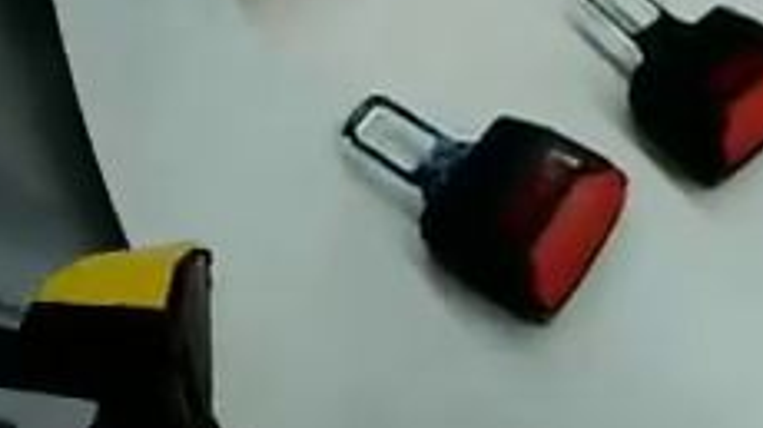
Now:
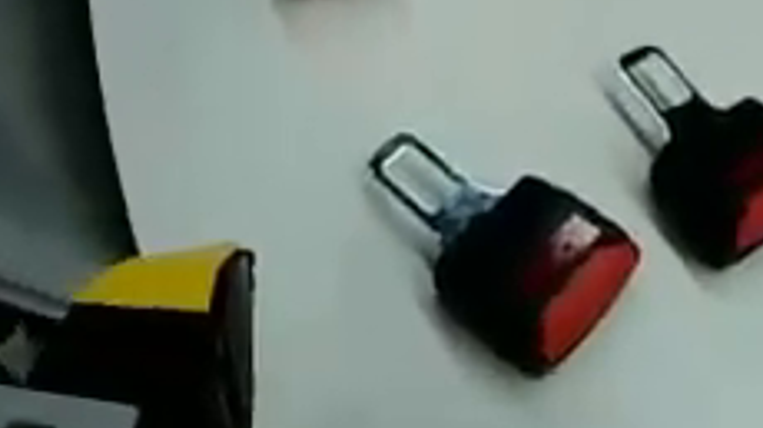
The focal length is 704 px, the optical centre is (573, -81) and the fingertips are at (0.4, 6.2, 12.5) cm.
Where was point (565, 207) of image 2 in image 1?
[545, 143]
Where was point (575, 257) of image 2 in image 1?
[560, 191]
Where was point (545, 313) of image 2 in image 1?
[536, 252]
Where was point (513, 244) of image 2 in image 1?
[495, 188]
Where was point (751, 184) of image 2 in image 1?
[731, 94]
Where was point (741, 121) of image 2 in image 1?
[713, 32]
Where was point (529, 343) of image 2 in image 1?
[521, 285]
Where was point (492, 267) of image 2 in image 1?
[477, 213]
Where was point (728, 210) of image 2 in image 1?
[711, 124]
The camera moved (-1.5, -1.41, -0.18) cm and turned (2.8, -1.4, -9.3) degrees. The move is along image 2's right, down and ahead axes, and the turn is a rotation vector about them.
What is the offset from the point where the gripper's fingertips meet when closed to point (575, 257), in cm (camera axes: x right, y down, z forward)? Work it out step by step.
Same point in image 1: (560, 191)
Lens distortion: too large to triangulate
Depth by eye ≈ 19.1 cm
Right of the camera ≈ 0.1 cm
Down from the camera ≈ 10.0 cm
From the fingertips = (right, down, depth) − fingertips = (0.1, 10.0, 19.1) − (0.4, 6.2, 12.5) = (-0.3, 3.8, 6.6) cm
Between the fingers? no
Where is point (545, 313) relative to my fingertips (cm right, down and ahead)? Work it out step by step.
Same point in image 1: (536, 252)
Lens distortion: too large to triangulate
Depth by eye ≈ 17.9 cm
Right of the camera ≈ -0.8 cm
Down from the camera ≈ 11.3 cm
From the fingertips = (right, down, depth) − fingertips = (-0.8, 11.3, 17.9) − (0.4, 6.2, 12.5) = (-1.2, 5.1, 5.4) cm
Between the fingers? no
